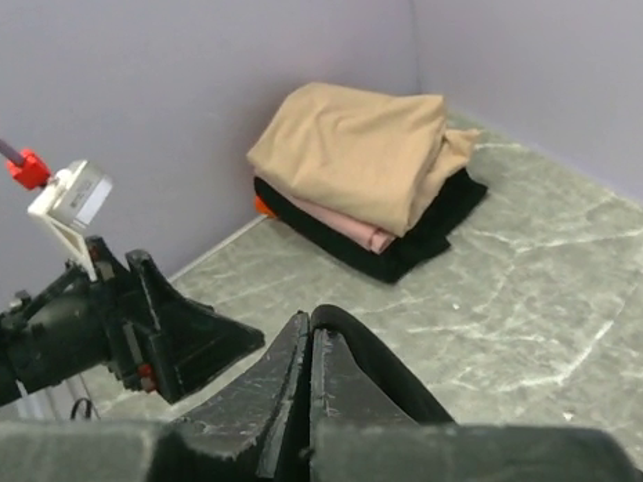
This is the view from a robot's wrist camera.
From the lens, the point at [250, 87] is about 30.9 inches away.
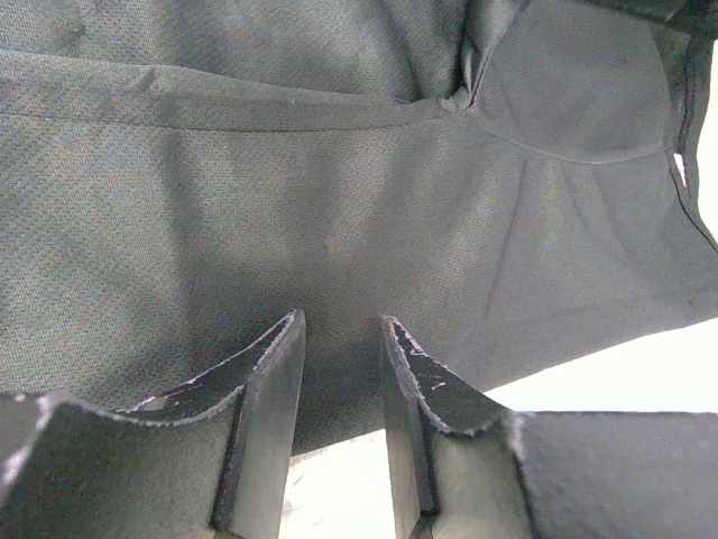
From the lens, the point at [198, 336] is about 5.4 inches away.
